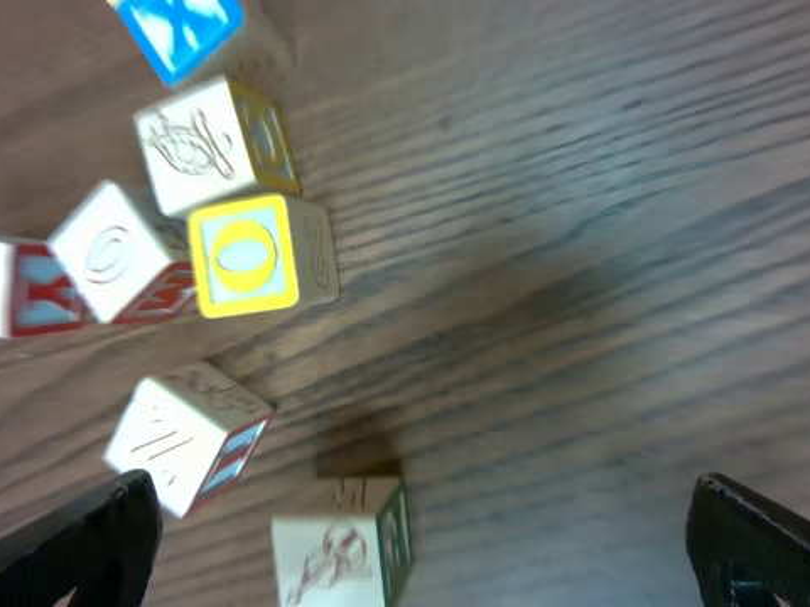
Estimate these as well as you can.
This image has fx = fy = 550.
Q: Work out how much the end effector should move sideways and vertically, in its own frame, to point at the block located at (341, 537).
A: 2.1 centimetres left / 4.4 centimetres down
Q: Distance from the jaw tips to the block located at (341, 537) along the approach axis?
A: 3.2 centimetres
